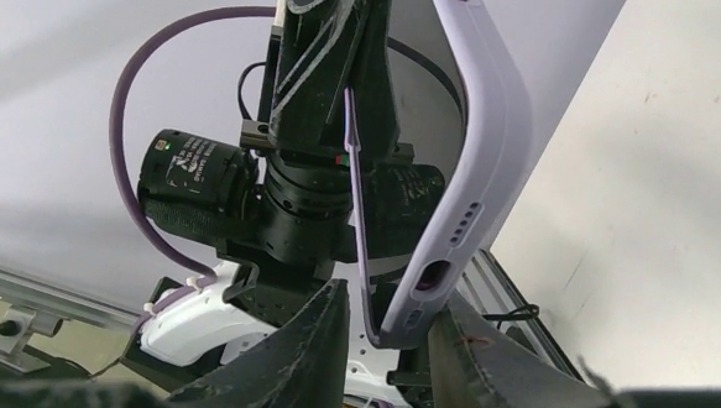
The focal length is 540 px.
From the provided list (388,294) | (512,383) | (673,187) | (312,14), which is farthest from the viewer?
(673,187)

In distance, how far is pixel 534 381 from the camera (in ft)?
0.242

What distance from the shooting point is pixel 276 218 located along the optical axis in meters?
0.312

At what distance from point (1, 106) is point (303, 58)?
653mm

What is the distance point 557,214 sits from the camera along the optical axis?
626 millimetres

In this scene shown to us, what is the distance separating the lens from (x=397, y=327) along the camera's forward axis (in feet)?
0.387

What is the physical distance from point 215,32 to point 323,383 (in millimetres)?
681

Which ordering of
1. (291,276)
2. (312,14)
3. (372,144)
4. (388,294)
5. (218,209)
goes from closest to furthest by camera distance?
(388,294)
(372,144)
(312,14)
(218,209)
(291,276)

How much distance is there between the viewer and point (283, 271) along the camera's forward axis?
1.126 ft

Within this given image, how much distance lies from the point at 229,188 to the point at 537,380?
260mm

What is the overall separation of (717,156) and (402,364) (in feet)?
1.044

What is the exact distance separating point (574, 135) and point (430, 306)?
24.26 inches

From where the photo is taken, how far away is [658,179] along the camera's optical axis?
1.559ft

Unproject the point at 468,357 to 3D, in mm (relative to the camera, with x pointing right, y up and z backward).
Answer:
(18, -25, -86)

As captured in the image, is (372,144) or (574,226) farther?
(574,226)

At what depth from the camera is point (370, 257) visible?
14.8cm

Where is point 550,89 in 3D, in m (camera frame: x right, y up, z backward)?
(0.266, 0.159, -0.731)

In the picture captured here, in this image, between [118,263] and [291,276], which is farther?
[118,263]

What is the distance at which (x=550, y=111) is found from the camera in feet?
2.429

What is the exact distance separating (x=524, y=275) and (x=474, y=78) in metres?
0.590

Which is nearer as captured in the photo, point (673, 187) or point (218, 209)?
point (218, 209)

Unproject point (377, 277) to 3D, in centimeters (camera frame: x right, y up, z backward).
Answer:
(0.5, -1.9, -13.5)

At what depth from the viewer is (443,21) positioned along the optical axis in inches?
4.03
